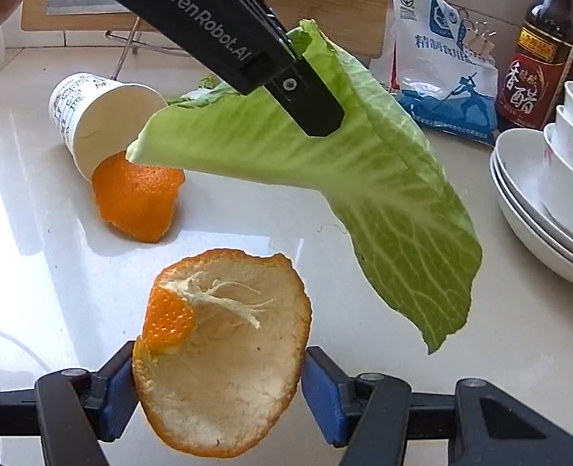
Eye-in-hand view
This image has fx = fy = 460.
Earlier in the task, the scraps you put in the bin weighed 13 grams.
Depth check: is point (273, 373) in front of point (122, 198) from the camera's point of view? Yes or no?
Yes
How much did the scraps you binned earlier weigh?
13 grams
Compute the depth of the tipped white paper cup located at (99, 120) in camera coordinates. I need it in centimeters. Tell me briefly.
Roughly 26.1 cm.
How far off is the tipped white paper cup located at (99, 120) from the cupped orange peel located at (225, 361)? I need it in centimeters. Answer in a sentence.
My estimate is 19.8 cm.
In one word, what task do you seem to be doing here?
Cleaning
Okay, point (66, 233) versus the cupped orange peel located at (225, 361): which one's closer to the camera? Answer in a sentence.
That would be the cupped orange peel located at (225, 361).
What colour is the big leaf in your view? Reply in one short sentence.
The leaf is green.
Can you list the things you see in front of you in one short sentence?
I see pieces of orange peel, a green leaf, a tipped white cup, a blue and white bag, a dark bottle, stacked white dishes and black gripper parts on a pale counter.
